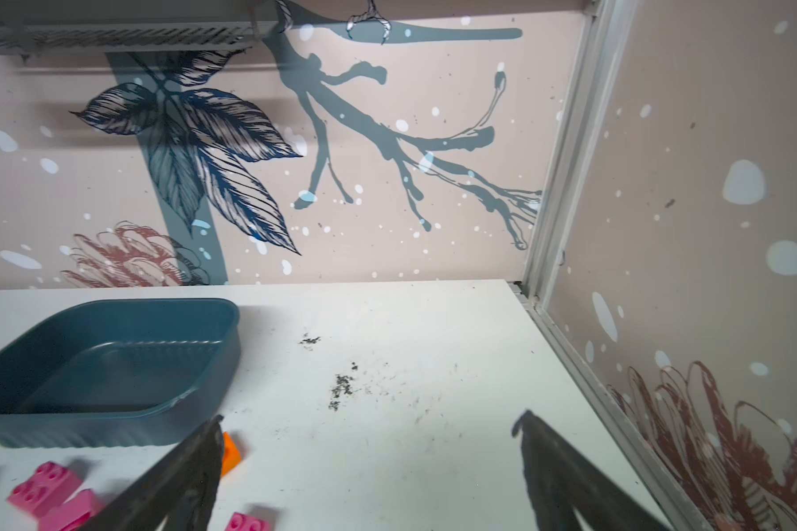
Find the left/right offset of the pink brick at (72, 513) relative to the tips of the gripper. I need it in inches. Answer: left by 9.3 inches
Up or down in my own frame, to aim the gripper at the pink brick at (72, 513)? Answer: down
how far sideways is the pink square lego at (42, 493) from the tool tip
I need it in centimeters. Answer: left by 28.1 centimeters
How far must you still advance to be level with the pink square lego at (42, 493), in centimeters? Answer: approx. 8.6 centimeters
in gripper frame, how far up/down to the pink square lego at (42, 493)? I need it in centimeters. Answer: down by 19.5 centimeters
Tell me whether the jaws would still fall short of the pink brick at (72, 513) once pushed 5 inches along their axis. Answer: nope
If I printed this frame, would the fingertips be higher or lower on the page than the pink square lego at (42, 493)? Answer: higher
